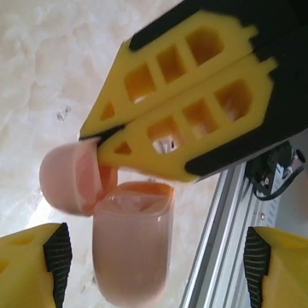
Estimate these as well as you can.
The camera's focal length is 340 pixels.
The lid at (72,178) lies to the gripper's left.
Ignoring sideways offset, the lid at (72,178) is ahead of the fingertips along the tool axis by 6 mm.
